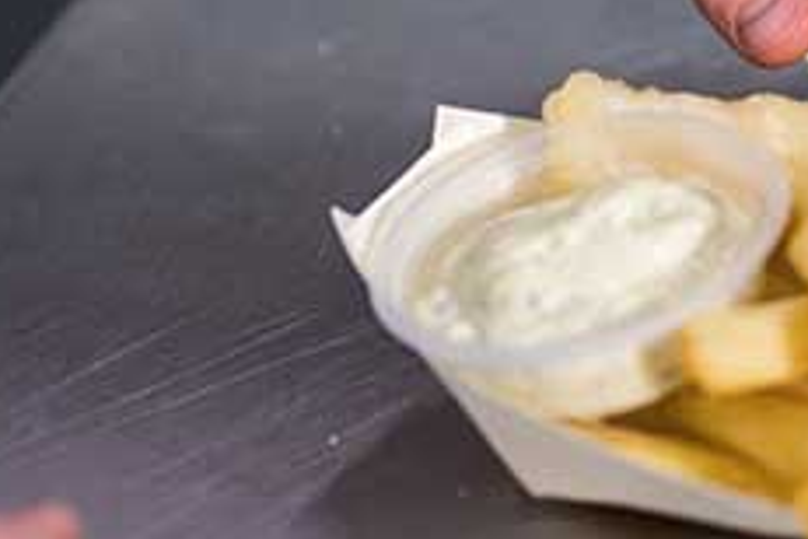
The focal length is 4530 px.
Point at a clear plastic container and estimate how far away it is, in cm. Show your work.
Position in the image: (613, 344)
Edge pixels: (376, 309), (788, 215)
Span in pixels = √((788 - 376)² + (309 - 215)²) = 423 px
True span ≈ 7.8 cm
Distance = focal length · true span / span in pixels = 4530 · 7.8 / 423 = 83.5 cm
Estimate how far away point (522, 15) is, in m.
1.074
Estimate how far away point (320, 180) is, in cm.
100.0
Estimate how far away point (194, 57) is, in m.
1.065
